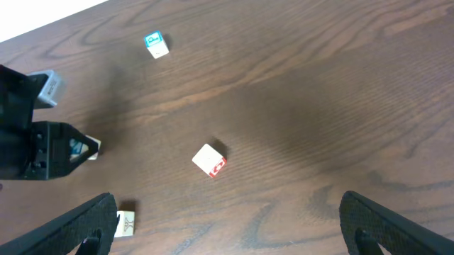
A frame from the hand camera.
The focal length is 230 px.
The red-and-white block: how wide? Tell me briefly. About 0.039 m across.
